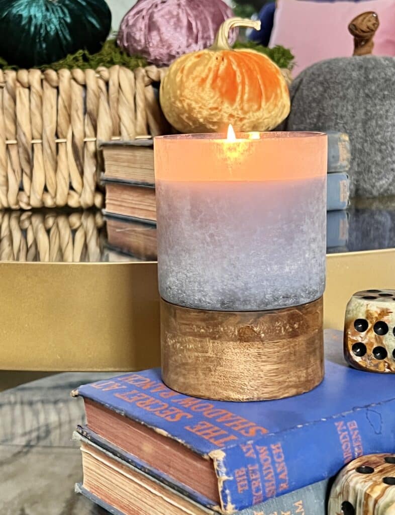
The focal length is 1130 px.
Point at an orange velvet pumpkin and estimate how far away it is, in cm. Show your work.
Pixel: (224, 88)
Edges: (161, 92), (286, 85)
Span in the image = sqrt((286 - 161)^2 + (92 - 85)^2) = 125 px
Physical span ≈ 10.3 cm
Distance = focal length * physical span / span in the image = 1130 * 10.3 / 125 = 93.1 cm
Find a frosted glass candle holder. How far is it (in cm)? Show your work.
Pixel: (240, 220)
Edges: (225, 310), (256, 134)
Span in the image = sqrt((256 - 225)^2 + (310 - 134)^2) = 179 px
Physical span ≈ 10.0 cm
Distance = focal length * physical span / span in the image = 1130 * 10.0 / 179 = 63.1 cm
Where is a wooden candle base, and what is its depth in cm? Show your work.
Pixel: (242, 351)
Edges: (162, 351), (322, 351)
Span in the image = 322 - 162 = 160 px
Physical span ≈ 9.0 cm
Distance = focal length * physical span / span in the image = 1130 * 9.0 / 160 = 63.6 cm
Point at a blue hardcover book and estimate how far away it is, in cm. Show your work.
Pixel: (338, 152)
Edges: (337, 132), (338, 171)
Span in the image = sqrt((338 - 337)^2 + (171 - 132)^2) = 39 px
Physical span ≈ 3.3 cm
Distance = focal length * physical span / span in the image = 1130 * 3.3 / 39 = 95.6 cm
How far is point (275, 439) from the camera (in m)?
0.593
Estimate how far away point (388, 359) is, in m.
0.655
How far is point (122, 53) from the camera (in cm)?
109.4
